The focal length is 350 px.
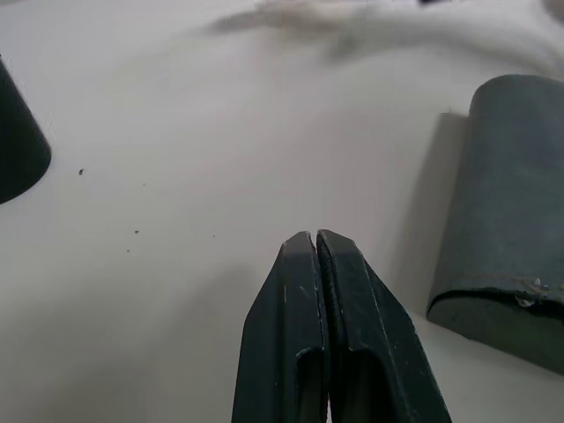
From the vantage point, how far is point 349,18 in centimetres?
30.7

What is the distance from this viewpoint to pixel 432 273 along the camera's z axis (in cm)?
14.4

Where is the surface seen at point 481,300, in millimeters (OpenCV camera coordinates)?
(65, 29, 114)

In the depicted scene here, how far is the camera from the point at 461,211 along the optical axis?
14.3 cm

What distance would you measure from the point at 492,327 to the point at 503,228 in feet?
0.117

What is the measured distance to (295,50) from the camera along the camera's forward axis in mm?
272

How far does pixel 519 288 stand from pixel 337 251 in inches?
2.74

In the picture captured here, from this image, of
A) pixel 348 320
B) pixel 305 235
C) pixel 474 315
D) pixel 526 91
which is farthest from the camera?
pixel 526 91

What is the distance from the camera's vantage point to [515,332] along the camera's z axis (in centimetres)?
11.7

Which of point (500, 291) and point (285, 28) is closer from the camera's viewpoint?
point (500, 291)

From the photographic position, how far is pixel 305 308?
6.3 centimetres

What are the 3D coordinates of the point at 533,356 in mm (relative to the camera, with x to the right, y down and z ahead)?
(88, 50, 121)

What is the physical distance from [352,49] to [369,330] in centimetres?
26.4

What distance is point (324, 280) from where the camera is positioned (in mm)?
74

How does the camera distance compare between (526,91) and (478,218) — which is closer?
(478,218)

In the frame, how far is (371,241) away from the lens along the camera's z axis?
6.10 inches

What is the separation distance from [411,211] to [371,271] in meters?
0.102

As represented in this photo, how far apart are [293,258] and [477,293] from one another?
0.249 ft

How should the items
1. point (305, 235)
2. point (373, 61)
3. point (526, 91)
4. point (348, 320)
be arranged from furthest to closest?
1. point (373, 61)
2. point (526, 91)
3. point (305, 235)
4. point (348, 320)

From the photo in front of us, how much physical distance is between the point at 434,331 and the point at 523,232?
48 mm

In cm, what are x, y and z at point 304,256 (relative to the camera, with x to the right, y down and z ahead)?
(0.5, 0.9, 7.7)

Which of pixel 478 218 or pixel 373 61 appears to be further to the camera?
pixel 373 61

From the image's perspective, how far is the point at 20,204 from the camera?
6.93 inches
